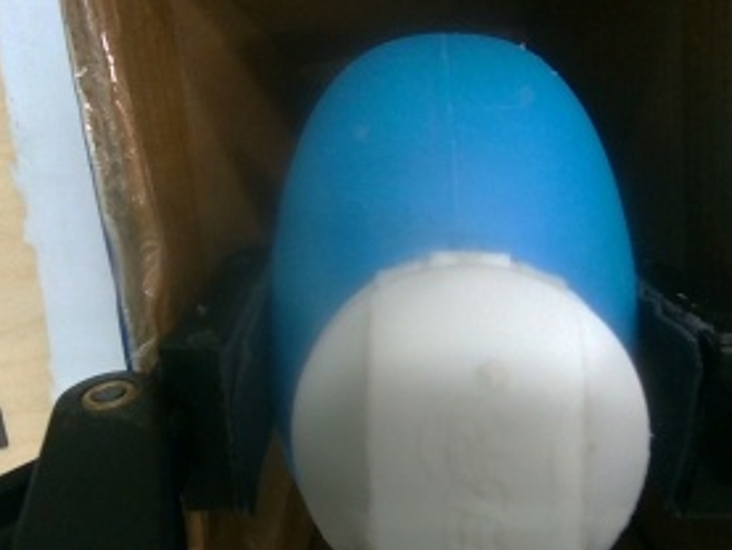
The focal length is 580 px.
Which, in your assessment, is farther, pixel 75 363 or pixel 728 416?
pixel 75 363

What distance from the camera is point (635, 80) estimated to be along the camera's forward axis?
0.392 ft

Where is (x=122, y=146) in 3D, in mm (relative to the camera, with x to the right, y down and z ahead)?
(-35, -19, 83)

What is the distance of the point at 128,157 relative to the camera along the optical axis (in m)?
0.084

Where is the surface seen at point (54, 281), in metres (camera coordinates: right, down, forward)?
(-0.145, 0.003, 0.271)

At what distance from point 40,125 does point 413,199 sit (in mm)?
246

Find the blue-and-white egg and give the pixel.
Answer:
[455, 278]

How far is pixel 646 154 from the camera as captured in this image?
11.9cm

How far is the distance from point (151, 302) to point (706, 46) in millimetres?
95

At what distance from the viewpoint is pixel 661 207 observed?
0.318 ft

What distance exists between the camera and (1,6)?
10.03 inches

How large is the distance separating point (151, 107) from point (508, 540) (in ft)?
0.262

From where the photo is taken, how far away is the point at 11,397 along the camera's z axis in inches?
11.40

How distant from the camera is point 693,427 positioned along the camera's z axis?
0.244 ft

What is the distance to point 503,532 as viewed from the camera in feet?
0.201

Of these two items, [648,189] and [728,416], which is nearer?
[728,416]

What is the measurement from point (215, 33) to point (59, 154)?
17.1 centimetres

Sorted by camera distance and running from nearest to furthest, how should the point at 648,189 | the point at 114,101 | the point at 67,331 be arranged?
the point at 114,101
the point at 648,189
the point at 67,331
